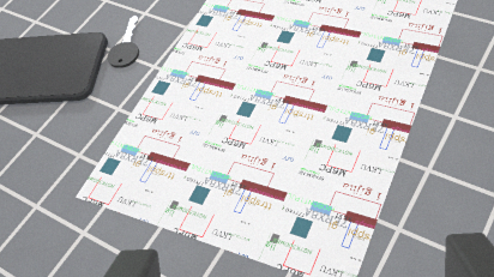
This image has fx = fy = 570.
The along-axis distance from the fingertips to the phone works out to 344 mm.
In the pointing direction, the distance still to close between the jaws and the sheet of paper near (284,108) is 281 mm.
To center on the phone, the arm must translate left.
The arm brings its fingertips to the key by translating the gripper 143 mm to the left, 26 mm up and 352 mm forward.
In the tool frame, the phone's up/down displacement from the approach line is 8 mm up.
